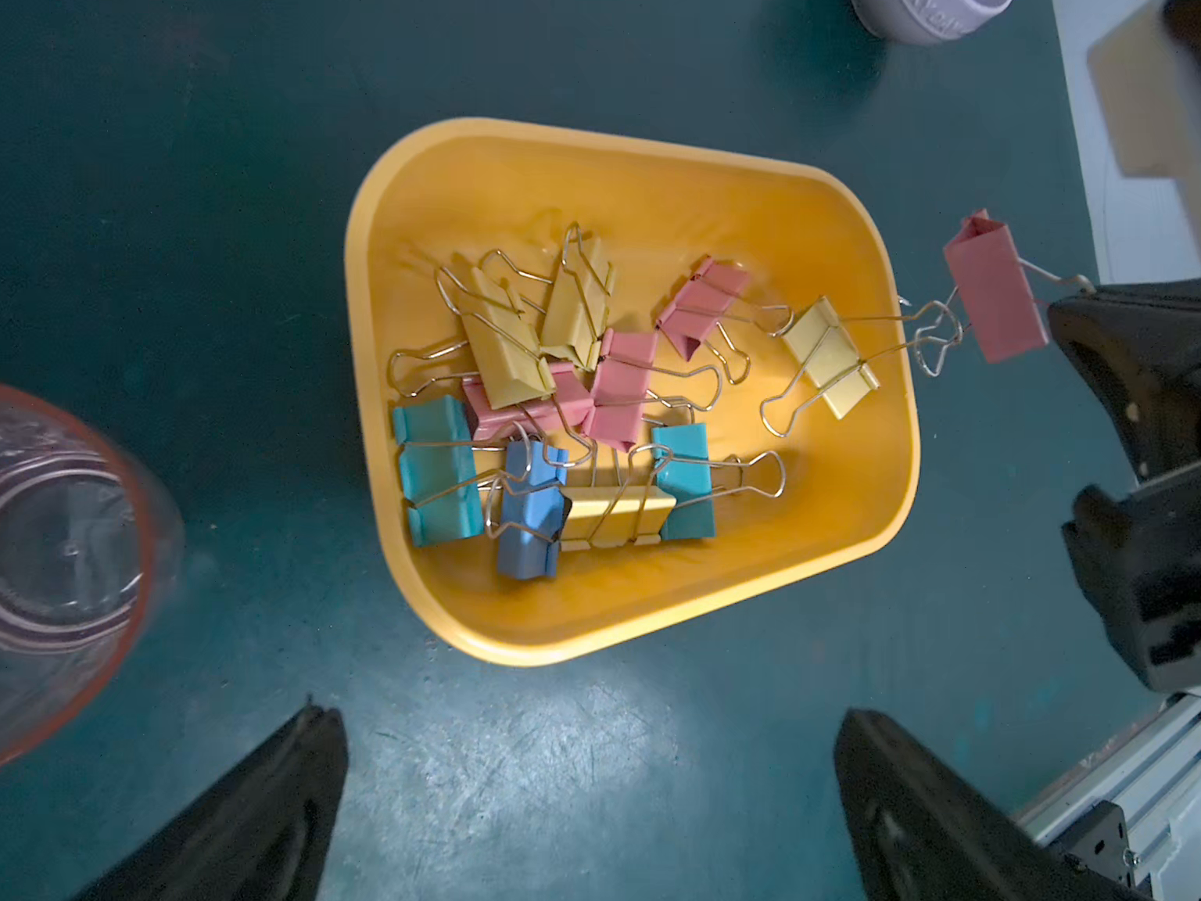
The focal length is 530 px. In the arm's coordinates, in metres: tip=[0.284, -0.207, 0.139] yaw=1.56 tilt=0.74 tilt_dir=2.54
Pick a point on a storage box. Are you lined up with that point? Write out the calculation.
Storage box: pixel (661, 183)
Spot straight below the gripper: (492, 657)
Gap right in the picture ≈ 0.071 m
Gap up in the picture ≈ 0.164 m
Picture right, in the arm's axes = (cos(yaw), sin(yaw)) = (cos(1.56), sin(1.56)) = (0.011, 1.000)
Picture up, in the arm's axes = (-sin(yaw), cos(yaw)) = (-1.000, 0.011)
Move = gap right · picture right + gap up · picture up = 0.071 · (0.011, 1.000) + 0.164 · (-1.000, 0.011) = (-0.163, 0.073) m
Target = tip + move = (0.284, -0.207) + (-0.163, 0.073) = (0.121, -0.134) m
Distance to move = √((-0.163)² + 0.073²) = 0.179 m
Lined up (within 0.02 m)? 0.179 ≥ 0.02, so no
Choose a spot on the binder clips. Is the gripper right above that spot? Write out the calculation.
Binder clips: pixel (564, 420)
Spot straight below the gripper: (492, 657)
Gap right in the picture ≈ 0.037 m
Gap up in the picture ≈ 0.072 m
Picture right, in the arm's axes = (cos(yaw), sin(yaw)) = (cos(1.56), sin(1.56)) = (0.011, 1.000)
Picture up, in the arm's axes = (-sin(yaw), cos(yaw)) = (-1.000, 0.011)
Move = gap right · picture right + gap up · picture up = 0.037 · (0.011, 1.000) + 0.072 · (-1.000, 0.011) = (-0.072, 0.038) m
Target = tip + move = (0.284, -0.207) + (-0.072, 0.038) = (0.212, -0.169) m
Distance to move = √((-0.072)² + 0.038²) = 0.081 m
Lined up (within 0.02 m)? 0.081 ≥ 0.02, so no
